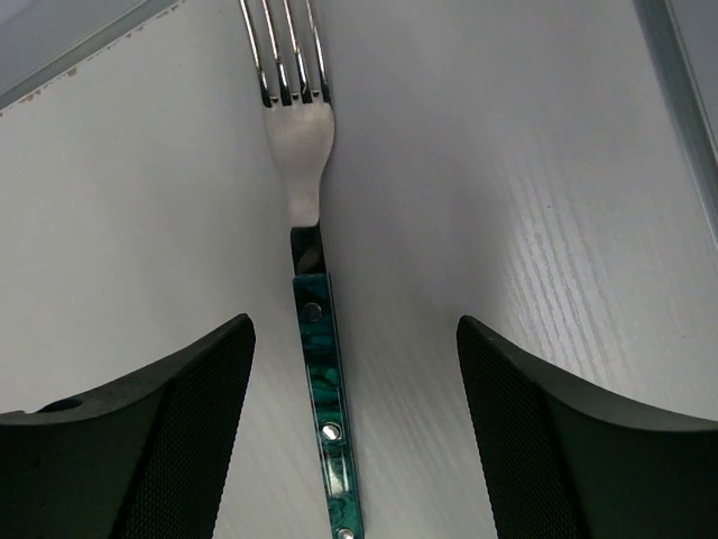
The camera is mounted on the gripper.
<question>What distance separates the fork located at (309, 280) from the camera?</question>
<answer>14.7 cm.</answer>
<question>Distance of the spot at pixel (583, 26) from the lens?</question>
<answer>13.2 cm.</answer>
<question>Quick sanity check: the spot at pixel (613, 427) more than 2 cm out from the camera? Reply YES or NO.</question>
<answer>YES.</answer>
